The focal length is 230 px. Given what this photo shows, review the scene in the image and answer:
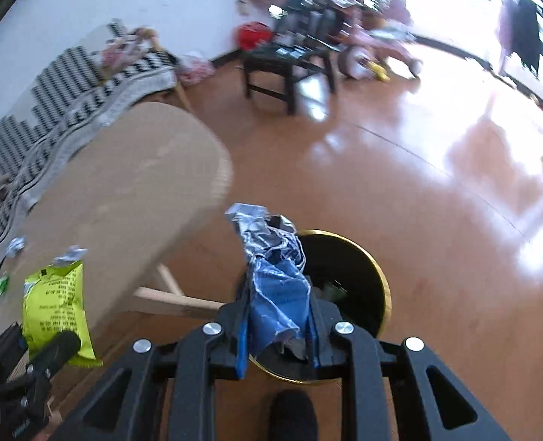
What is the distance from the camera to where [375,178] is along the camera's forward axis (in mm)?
752

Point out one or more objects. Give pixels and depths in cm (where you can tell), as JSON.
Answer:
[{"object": "black bin", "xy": [384, 283], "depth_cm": 31.7}, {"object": "dark side table", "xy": [288, 69], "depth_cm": 87.2}, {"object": "small foil ball", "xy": [14, 245]}, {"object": "striped sofa", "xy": [69, 83]}, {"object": "crumpled blue wrapper", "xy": [277, 276], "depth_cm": 10.1}, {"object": "small green scrap", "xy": [2, 285]}]

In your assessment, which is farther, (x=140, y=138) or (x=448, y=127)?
(x=448, y=127)

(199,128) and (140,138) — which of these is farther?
(140,138)

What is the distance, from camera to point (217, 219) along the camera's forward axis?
2.598ft

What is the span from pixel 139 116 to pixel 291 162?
581 mm

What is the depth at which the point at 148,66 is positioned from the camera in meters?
0.861

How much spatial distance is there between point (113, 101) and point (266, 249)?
120.7cm

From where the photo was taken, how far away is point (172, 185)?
24.9 centimetres

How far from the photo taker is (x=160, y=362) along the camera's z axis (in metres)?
0.065

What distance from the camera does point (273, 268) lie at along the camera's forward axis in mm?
107

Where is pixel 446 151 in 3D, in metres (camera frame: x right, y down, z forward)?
(0.753, -0.307, 0.760)

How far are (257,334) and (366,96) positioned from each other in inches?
52.14

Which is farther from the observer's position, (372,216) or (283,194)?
(283,194)

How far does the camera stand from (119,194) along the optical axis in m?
0.273

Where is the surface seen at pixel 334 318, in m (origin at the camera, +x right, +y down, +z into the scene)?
(0.026, 0.040, 0.087)

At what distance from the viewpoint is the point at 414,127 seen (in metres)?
0.872

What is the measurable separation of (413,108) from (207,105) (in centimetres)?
124.1
